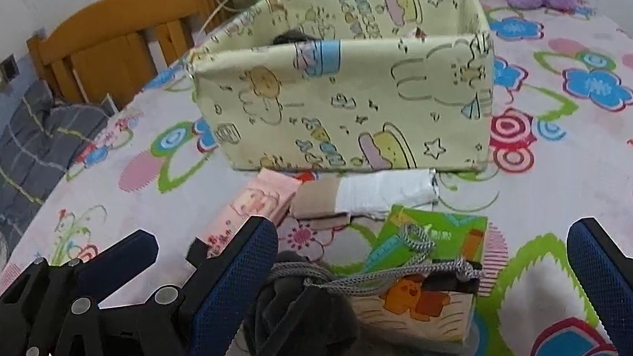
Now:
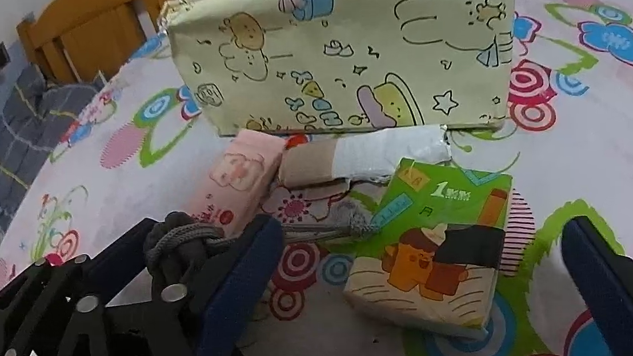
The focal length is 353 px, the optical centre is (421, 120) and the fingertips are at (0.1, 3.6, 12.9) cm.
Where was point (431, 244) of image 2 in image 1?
[419, 276]
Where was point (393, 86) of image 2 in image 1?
[390, 134]
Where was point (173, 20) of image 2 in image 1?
[198, 67]
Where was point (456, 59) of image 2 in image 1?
[444, 112]
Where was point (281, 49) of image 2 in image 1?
[294, 99]
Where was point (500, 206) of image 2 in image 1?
[477, 243]
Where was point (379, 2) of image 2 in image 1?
[378, 65]
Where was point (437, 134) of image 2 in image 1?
[426, 177]
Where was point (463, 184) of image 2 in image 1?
[445, 226]
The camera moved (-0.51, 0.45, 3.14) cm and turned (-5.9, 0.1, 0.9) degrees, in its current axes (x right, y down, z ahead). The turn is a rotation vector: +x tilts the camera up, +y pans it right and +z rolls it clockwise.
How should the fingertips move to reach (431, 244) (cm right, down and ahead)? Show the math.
Same point in image 1: (419, 276)
Lens distortion: too large to triangulate
Depth by eye: about 12.7 cm
Right of the camera: about 0.4 cm
Down from the camera: about 4.7 cm
Offset = (right, down, depth) - fingertips = (0.4, 4.7, 12.7) - (0.1, 3.6, 12.9) = (0.3, 1.1, -0.2) cm
Is that point where the fingertips would close? yes
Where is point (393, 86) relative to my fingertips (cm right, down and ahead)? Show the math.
Same point in image 1: (390, 134)
Lens distortion: small
Corrected for the turn = (390, 134) rotated by (5.9, -0.1, -0.9) degrees = (389, 98)
Parallax in y = 98 - 86 = 12 px
Pixels from centre = 98 - 120 = -22 px
Depth = (focal length * move down - pixels from centre * move ahead) / parallax = (353 * 0.45 - (-22) * 3.14) / 12 = (158.85 - (-69.08)) / 12 = 227.93 / 12 = 19.0 cm
Right of the camera = (x - centre x) * depth / focal length = (393 - 421) * 19.0 / 353 = -1.5 cm
Down from the camera = (y - centre y) * depth / focal length = (86 - 120) * 19.0 / 353 = -1.8 cm
Offset = (right, down, depth) - fingertips = (-1.5, -1.8, 19.0) - (0.1, 3.6, 12.9) = (-1.6, -5.4, 6.1) cm
Is that point where the fingertips would close? no
